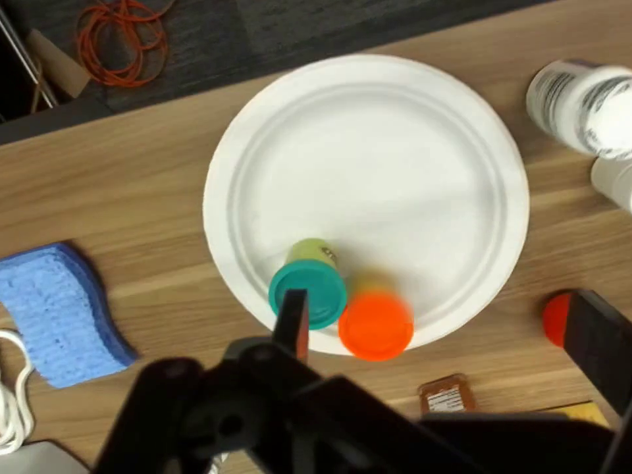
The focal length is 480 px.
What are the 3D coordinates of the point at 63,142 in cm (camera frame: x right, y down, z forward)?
(-17.0, -6.4, 33.9)

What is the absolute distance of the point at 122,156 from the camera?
1.116ft

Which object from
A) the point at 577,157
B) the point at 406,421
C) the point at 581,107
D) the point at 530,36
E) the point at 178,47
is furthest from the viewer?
the point at 178,47

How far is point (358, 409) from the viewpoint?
0.09 meters

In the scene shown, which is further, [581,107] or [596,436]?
[581,107]

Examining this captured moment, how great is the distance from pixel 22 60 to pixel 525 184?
1.37 meters

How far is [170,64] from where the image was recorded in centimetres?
135.8

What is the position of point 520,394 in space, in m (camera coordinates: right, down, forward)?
(0.175, 0.135, 0.403)

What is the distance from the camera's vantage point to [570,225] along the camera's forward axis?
33.7 centimetres

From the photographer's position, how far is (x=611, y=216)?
1.088 ft

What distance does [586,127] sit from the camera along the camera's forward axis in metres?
0.23

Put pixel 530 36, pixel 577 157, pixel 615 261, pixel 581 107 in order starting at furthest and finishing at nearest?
pixel 615 261
pixel 577 157
pixel 530 36
pixel 581 107

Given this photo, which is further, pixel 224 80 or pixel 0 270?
pixel 224 80

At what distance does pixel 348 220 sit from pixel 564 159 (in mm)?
153

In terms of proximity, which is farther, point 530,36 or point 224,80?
point 224,80

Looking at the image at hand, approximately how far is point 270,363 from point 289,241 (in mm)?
244

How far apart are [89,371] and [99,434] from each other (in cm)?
9.5

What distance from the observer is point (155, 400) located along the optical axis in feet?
0.33

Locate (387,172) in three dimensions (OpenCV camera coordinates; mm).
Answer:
(49, -44, 329)

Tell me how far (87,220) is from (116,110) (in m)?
1.19

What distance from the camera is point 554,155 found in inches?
12.48

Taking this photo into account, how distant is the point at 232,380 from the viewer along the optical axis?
11.4cm

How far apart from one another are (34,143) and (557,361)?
0.42 m
